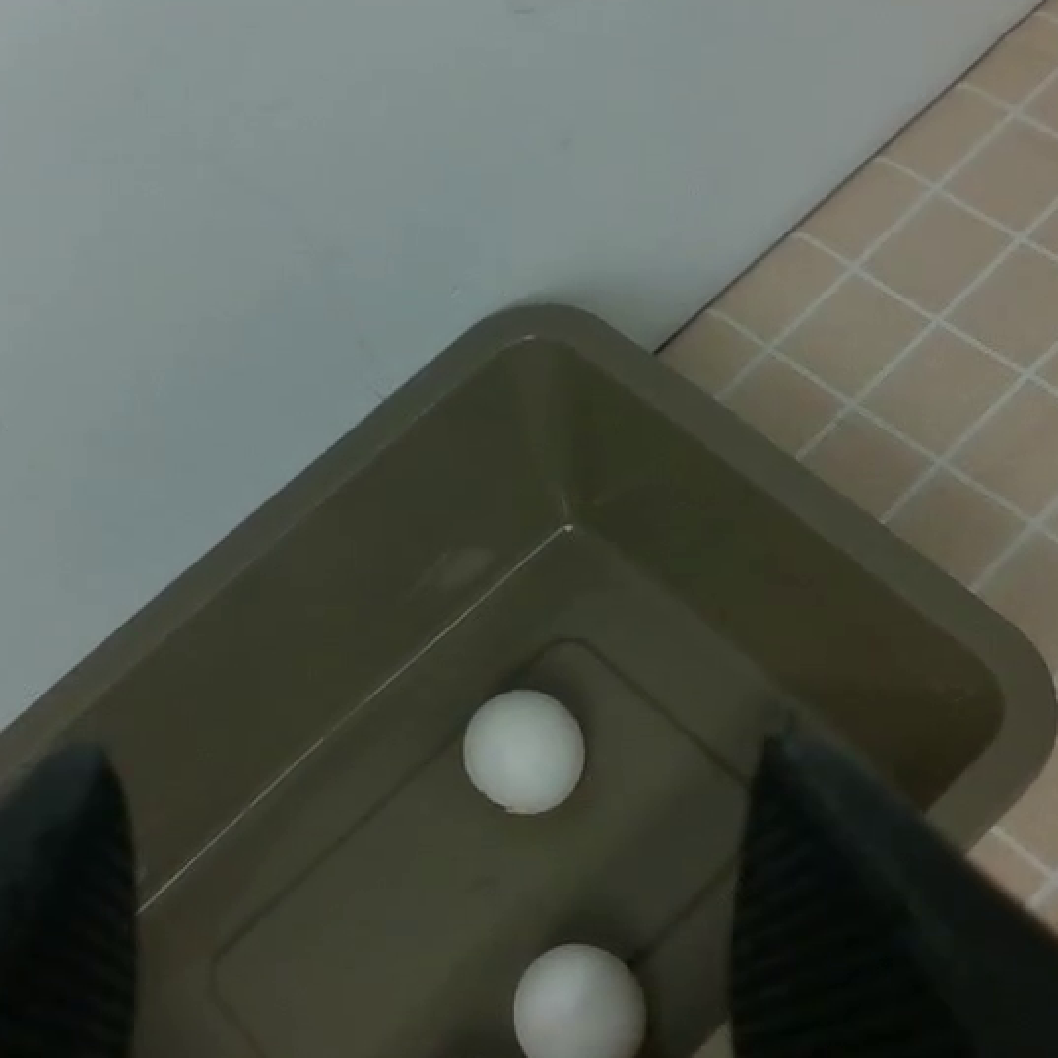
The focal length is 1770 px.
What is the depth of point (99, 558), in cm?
53.9
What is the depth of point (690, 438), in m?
0.56
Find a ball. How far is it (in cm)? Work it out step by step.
Position in the image: (521, 731)
Edge pixels: (473, 716), (576, 784)
Apparent span = √((576 - 473)² + (784 - 716)²) = 123 px
True span ≈ 3.9 cm
Distance = focal length × true span / apparent span = 1770 × 3.9 / 123 = 56.1 cm
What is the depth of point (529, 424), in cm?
60.6
